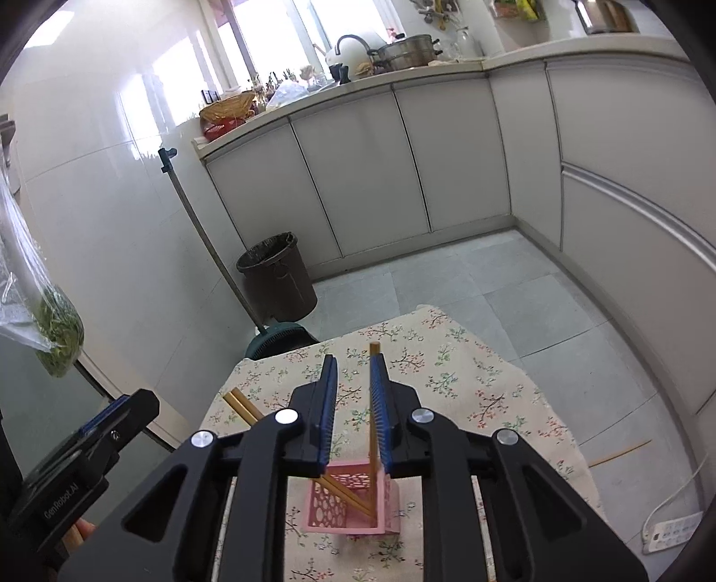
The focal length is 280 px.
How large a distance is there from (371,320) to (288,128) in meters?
0.787

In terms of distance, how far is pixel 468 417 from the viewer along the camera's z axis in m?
0.317

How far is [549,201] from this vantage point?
0.736 metres

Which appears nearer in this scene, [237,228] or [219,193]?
[219,193]

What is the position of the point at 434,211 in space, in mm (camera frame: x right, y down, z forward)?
(345, -358, 1093)

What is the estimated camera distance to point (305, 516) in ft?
0.633

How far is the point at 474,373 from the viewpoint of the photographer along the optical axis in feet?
1.189

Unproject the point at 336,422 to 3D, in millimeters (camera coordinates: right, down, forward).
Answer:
(-24, 186, 377)

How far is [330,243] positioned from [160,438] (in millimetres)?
977

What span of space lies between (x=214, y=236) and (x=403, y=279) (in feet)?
2.519

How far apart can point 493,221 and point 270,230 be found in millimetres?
1002

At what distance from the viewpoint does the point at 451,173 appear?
0.988 m

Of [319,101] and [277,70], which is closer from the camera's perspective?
[319,101]

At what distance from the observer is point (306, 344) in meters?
0.900

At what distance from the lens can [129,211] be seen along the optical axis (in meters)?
0.537

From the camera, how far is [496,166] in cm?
95.5

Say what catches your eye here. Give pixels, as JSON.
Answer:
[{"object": "upright chopstick", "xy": [373, 416]}]

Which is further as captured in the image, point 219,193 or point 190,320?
point 219,193
